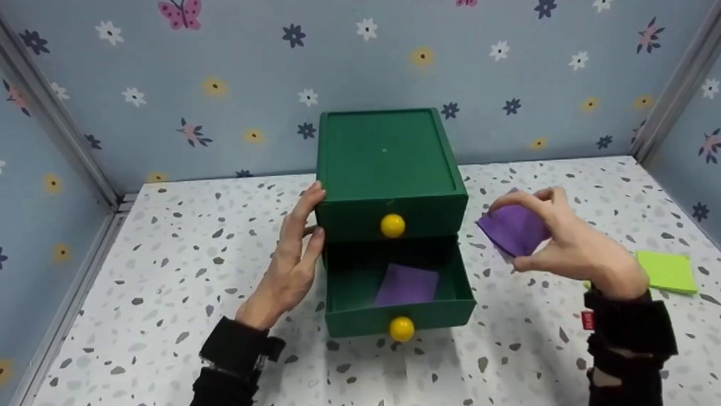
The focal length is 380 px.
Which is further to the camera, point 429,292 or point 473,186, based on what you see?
point 473,186

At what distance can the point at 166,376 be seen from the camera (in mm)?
528

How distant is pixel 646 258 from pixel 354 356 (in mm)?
523

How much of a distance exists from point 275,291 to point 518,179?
594 mm

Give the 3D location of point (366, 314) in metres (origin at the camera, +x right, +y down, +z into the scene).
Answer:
(0.008, 0.138, 0.461)

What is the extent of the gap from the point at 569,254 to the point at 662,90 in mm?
647

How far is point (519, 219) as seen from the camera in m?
0.461

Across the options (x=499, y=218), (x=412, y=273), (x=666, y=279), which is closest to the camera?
(x=499, y=218)

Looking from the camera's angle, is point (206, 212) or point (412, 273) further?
point (206, 212)

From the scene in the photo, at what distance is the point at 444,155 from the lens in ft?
1.659

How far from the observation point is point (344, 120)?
57.5cm

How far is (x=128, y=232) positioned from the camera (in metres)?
0.733

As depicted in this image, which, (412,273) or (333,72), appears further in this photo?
(333,72)

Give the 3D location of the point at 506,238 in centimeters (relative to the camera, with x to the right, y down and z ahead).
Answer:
(18.1, 4.4, 45.6)

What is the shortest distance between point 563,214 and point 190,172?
73.0 cm

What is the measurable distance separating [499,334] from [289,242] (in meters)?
0.344

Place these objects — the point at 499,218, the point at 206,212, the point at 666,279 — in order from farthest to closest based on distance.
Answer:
1. the point at 206,212
2. the point at 666,279
3. the point at 499,218

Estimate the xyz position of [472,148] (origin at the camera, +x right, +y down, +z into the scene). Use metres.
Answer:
(0.248, -0.119, 0.826)

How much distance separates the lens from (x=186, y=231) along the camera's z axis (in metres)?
0.729

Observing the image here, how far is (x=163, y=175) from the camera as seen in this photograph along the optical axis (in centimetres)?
83.0

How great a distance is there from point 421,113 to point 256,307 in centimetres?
36.8

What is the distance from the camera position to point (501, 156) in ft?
2.787

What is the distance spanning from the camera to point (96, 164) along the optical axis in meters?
0.788
